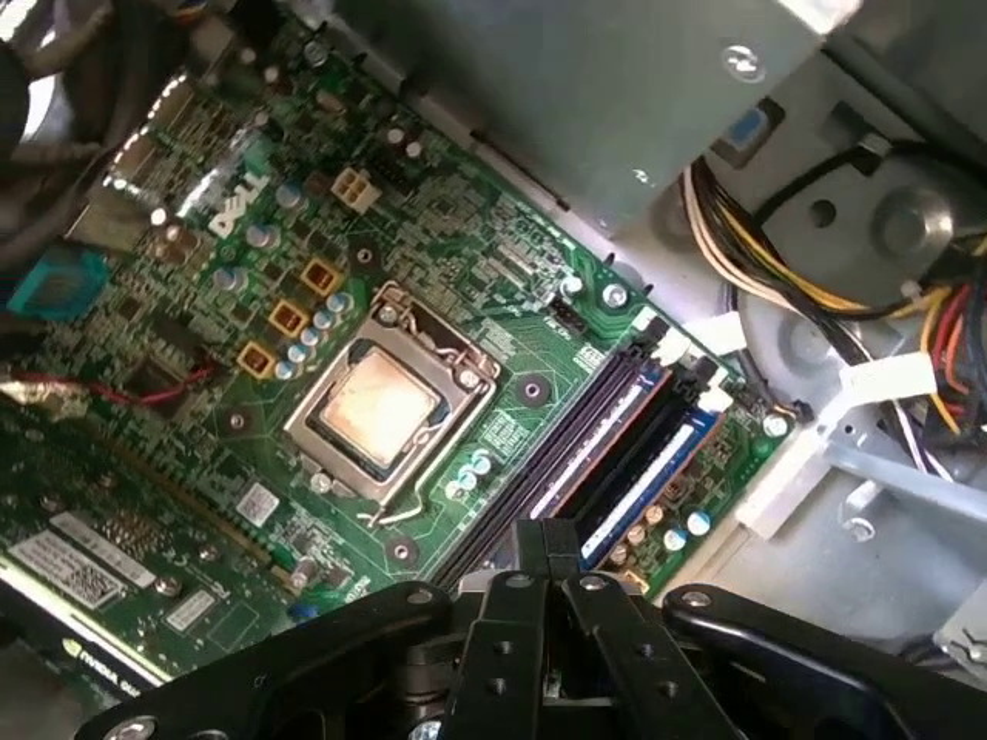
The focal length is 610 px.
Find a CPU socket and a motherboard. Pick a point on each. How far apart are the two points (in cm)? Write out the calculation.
CPU socket: at (378, 420), depth: about 21.1 cm
Motherboard: at (344, 361), depth: about 21.1 cm
Offset in the image plane: about 2.3 cm
Depth offset = 21.1 - 21.1 = 0.0 cm
Straight-line distance = sqrt(offset in the image plane^2 + depth offset^2) = sqrt(2.3^2 + 0.0^2) = 2.3 cm
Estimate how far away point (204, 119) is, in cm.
21.1
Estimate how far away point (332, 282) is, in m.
0.206
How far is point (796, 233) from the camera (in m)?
0.217
